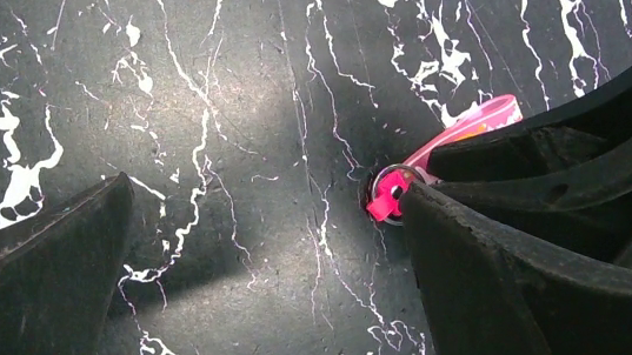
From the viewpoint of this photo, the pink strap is 25 cm away.
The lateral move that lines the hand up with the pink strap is 12 cm right.
